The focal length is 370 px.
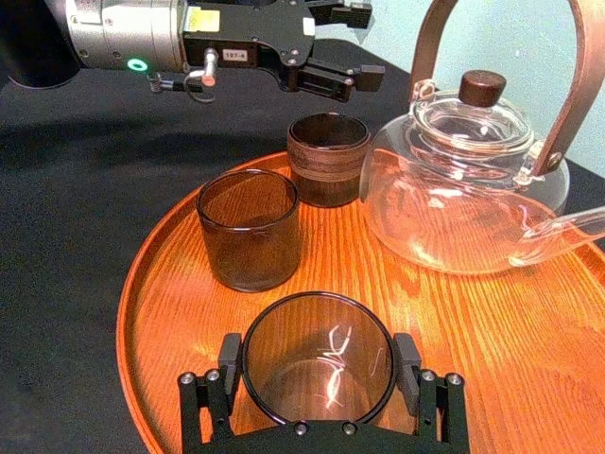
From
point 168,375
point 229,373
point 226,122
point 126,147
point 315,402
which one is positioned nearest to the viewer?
point 229,373

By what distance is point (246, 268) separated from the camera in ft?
0.79

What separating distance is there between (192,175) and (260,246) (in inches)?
7.08

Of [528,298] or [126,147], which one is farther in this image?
[126,147]

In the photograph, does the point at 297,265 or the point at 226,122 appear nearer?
the point at 297,265

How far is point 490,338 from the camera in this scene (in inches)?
8.92

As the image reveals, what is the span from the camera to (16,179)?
0.37 m

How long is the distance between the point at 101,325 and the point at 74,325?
18 mm

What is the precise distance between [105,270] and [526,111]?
0.47 metres

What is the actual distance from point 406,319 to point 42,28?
314 millimetres

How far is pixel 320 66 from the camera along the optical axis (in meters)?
0.27

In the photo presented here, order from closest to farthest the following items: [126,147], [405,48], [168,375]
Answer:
[168,375]
[126,147]
[405,48]

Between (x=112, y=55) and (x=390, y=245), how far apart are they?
244 mm

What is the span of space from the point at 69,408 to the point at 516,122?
0.31 metres

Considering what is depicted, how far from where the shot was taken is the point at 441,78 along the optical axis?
54.3 centimetres

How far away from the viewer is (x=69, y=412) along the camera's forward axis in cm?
19.8

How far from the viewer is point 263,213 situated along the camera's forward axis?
286mm

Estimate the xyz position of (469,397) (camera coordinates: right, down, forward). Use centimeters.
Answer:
(8.9, 8.9, 19.9)

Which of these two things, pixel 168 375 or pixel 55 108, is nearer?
pixel 168 375

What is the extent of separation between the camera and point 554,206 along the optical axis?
0.736 ft

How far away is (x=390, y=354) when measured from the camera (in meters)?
0.17

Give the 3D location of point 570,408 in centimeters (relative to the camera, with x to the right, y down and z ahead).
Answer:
(14.0, 9.2, 19.4)

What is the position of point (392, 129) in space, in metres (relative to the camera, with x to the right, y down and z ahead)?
(0.065, -0.077, 0.276)
